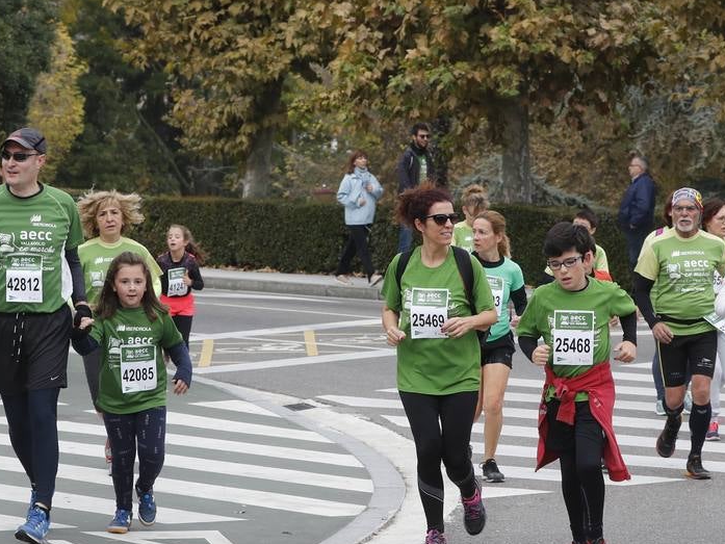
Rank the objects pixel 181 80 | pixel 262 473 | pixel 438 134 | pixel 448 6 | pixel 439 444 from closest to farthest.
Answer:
pixel 439 444 → pixel 262 473 → pixel 448 6 → pixel 438 134 → pixel 181 80

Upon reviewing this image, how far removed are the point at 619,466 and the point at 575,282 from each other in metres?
0.84

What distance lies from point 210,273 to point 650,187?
30.2 ft

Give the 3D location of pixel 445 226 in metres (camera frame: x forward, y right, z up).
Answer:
(9.06, 0.38, 0.21)

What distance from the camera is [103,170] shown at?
68.5 m

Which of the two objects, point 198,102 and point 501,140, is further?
point 198,102

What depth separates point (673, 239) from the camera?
1205cm

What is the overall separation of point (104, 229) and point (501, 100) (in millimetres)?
18298

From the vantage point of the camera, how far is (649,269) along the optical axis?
12.0m

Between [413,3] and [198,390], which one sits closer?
[198,390]

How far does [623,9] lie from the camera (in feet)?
91.2

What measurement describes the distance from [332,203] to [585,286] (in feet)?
71.8

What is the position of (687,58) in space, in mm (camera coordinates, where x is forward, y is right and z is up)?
(27738, 4492, 2951)

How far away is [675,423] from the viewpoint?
1214cm

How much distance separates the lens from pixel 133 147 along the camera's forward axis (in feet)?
236

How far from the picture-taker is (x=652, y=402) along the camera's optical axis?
15.5m

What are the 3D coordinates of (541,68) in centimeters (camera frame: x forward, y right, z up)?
(2831, 253, 288)

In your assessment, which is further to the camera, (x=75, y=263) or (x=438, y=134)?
(x=438, y=134)

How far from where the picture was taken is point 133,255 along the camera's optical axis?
970 centimetres

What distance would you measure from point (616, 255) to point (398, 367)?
17831mm

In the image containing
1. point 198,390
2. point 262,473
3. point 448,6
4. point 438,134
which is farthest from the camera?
point 438,134

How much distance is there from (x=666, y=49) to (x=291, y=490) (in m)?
17.3

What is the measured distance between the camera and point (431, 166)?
86.7ft
